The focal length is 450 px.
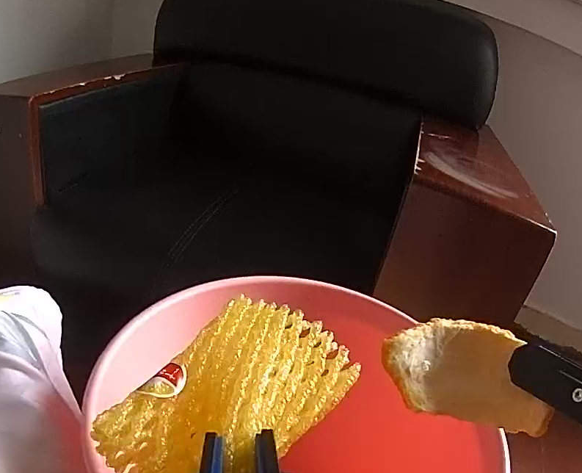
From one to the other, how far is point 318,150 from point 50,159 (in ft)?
1.720

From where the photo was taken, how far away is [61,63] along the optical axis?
3.949ft

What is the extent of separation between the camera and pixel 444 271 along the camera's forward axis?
502 mm

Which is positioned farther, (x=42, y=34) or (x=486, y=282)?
(x=42, y=34)

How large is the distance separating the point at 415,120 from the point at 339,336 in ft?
2.298

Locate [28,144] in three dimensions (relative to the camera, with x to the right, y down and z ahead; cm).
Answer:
(-39.9, -16.4, 61.6)

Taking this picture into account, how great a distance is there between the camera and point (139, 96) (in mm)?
858

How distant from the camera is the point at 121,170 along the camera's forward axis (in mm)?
824

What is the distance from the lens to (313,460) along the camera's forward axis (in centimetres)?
35.2

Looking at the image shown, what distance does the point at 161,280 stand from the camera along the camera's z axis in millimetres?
587

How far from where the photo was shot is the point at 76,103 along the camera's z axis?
685 millimetres

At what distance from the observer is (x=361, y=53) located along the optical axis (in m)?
0.932

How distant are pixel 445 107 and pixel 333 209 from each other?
354 millimetres

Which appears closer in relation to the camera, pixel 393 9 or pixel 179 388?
pixel 179 388

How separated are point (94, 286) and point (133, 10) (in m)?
1.095

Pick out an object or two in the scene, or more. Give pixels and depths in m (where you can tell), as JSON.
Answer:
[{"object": "yellow foam fruit net", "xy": [244, 377]}, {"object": "black armchair", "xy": [265, 143], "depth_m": 0.965}]

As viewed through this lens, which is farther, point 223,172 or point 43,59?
point 43,59

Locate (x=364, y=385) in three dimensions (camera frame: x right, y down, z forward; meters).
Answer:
(0.054, 0.105, 0.309)
